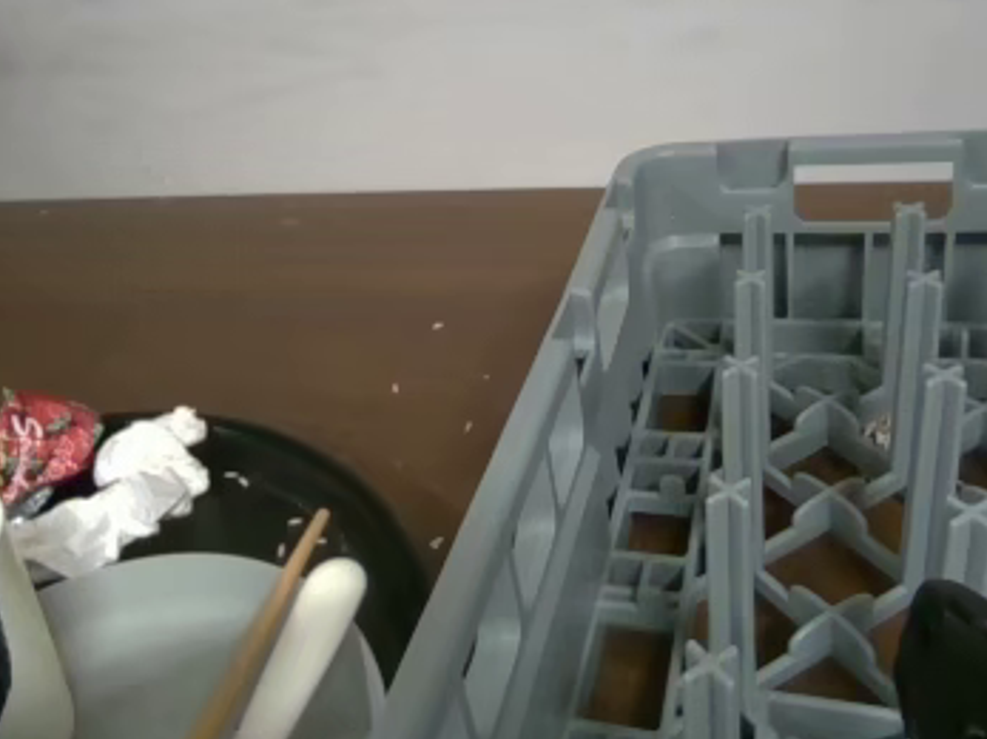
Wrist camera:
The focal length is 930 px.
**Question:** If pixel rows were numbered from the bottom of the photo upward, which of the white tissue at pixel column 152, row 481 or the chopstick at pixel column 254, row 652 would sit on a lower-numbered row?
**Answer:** the chopstick

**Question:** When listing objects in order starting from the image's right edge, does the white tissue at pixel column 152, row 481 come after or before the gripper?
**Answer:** after

